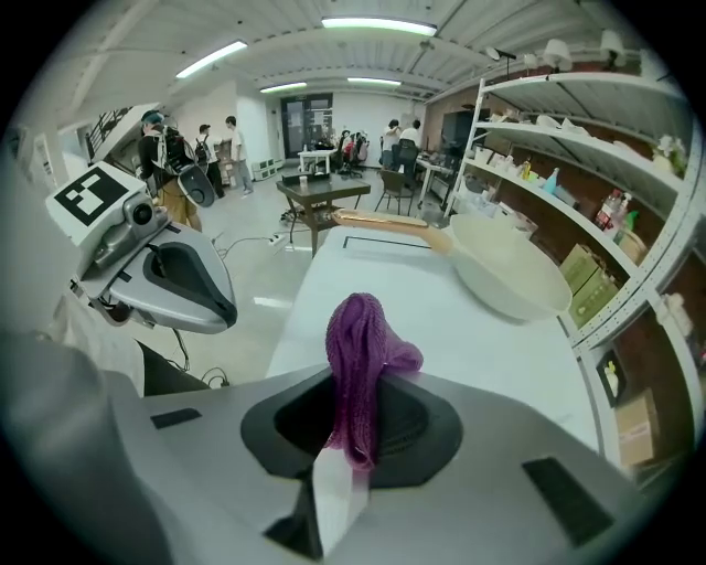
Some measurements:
Depth to the spot at 396,180, please. Report lengths in metres. Reply in plain English.
The spot at 396,180 sits about 1.92 m away.
Which one is closer up, the crumpled purple cloth @ 360,352 or the spot at 470,313? Reply in plain English.
The crumpled purple cloth @ 360,352 is closer to the camera.
Report the depth value at the spot at 461,351. Report lengths in metres. Reply in plain English.
0.21 m.
Tell me the distance from the viewpoint to the spot at 325,205. Report lengths in metres. Reply in plain English.
Estimated at 1.65 m.
the depth at the spot at 328,130? Report lengths in metres. Reply in plain English.
Depth: 3.74 m.
Which of these two is further from the camera: the spot at 413,167, the spot at 281,263? Reply in plain English.
The spot at 413,167.
